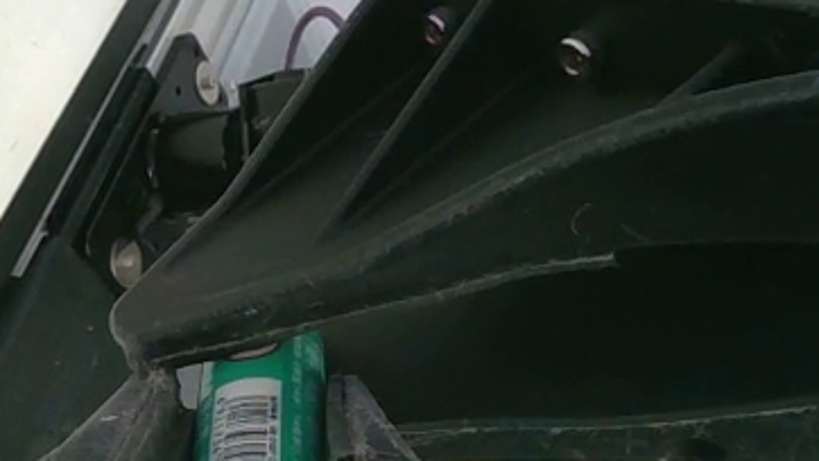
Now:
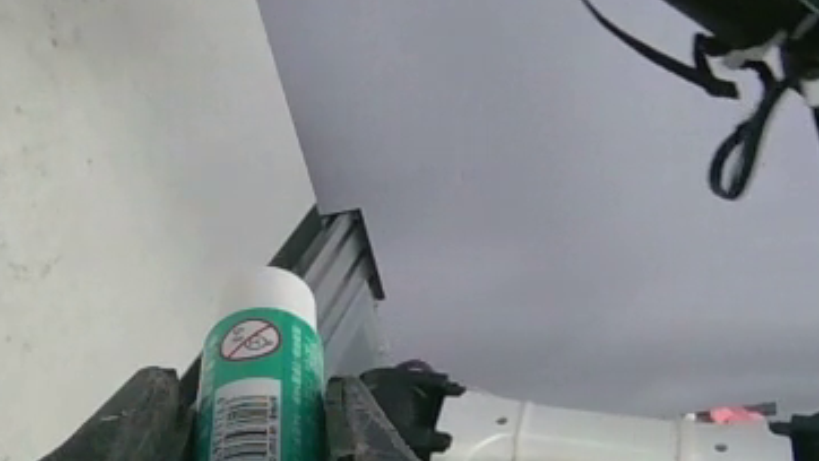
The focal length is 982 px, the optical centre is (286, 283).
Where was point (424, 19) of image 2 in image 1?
out of view
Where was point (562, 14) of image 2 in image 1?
out of view
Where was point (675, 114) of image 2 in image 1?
out of view
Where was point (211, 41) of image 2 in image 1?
out of view
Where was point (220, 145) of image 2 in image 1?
out of view
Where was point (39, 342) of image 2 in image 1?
out of view
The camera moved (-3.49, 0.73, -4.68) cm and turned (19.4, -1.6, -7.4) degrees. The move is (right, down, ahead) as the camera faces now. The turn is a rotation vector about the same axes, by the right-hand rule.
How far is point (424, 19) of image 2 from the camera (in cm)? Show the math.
Same point in image 1: out of view, so can't triangulate
Depth ≈ 78.2 cm
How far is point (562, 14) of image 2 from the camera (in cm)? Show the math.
Same point in image 1: out of view, so can't triangulate
Depth ≈ 74.9 cm
